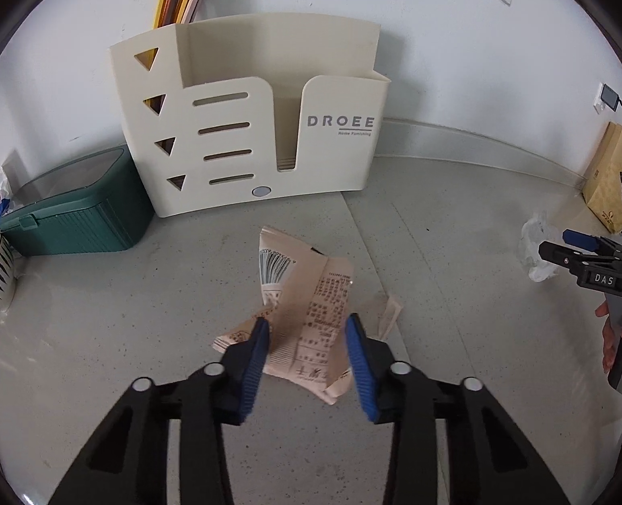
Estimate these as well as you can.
Is pixel (167, 79) or is pixel (160, 302) the farther one from the camera?
pixel (160, 302)

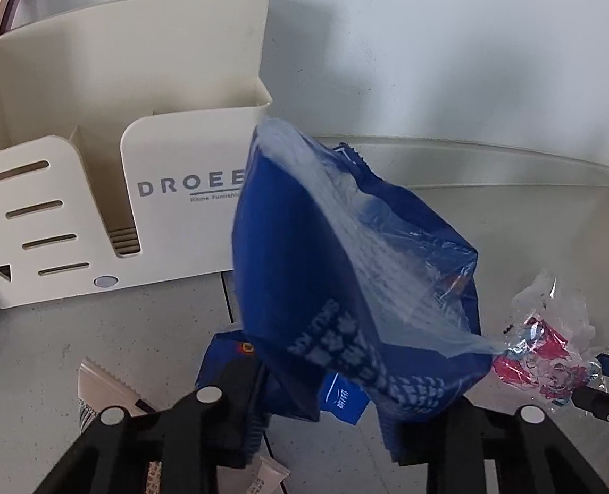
Is pixel (572, 153) or is pixel (484, 109) the farther one from the camera?
pixel (572, 153)

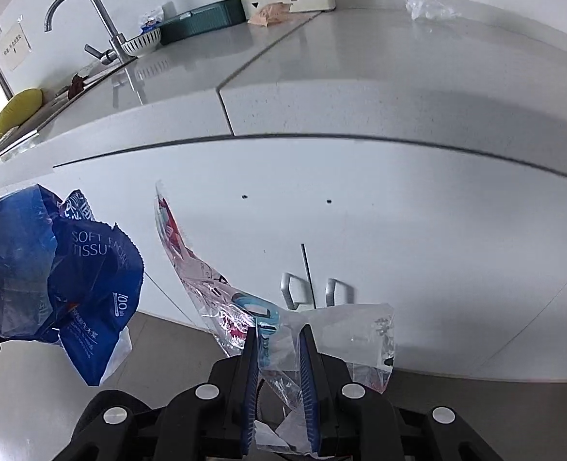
Is pixel (149, 216) or is pixel (144, 455) the farther one from the camera?
pixel (149, 216)

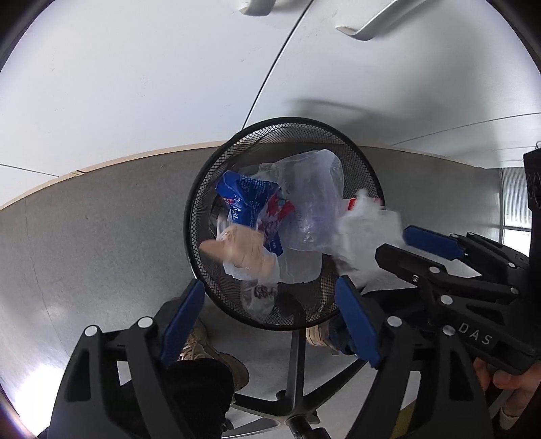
Is pixel (256, 47) or is pixel (187, 136) the farther one from the camera?
pixel (187, 136)

